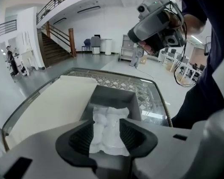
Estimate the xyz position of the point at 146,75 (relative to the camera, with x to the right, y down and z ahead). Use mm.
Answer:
(1118, -446, 1940)

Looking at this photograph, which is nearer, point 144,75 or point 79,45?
point 144,75

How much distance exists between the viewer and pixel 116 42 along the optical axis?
2.590 meters

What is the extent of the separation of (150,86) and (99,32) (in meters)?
3.528

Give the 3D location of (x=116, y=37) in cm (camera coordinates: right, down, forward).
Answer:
(21.9, -239.3, 245.2)

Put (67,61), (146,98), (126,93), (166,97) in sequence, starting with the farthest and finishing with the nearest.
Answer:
(67,61), (166,97), (146,98), (126,93)

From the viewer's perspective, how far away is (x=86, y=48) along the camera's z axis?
117.49 inches

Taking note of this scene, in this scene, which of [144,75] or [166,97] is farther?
[144,75]

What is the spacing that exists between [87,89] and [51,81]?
33.5 centimetres

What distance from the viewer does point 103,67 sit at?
1.412 m

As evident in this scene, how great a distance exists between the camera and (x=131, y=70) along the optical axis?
211.6 centimetres

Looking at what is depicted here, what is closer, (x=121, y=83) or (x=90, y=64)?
(x=121, y=83)

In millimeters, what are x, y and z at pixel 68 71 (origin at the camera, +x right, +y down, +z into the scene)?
(-321, -134, 402)

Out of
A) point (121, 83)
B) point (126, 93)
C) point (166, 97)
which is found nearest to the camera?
point (126, 93)

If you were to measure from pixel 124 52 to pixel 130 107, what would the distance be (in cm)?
327.9

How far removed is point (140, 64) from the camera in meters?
2.764

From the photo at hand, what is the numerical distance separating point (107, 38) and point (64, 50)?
2.100 metres

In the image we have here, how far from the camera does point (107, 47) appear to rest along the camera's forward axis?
2.498 meters

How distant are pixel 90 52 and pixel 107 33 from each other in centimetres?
129.4

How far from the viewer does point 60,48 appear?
2.027m

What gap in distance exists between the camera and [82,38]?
2.645 meters

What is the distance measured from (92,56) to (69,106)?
2.598 meters

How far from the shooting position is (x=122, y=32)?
2.269 m
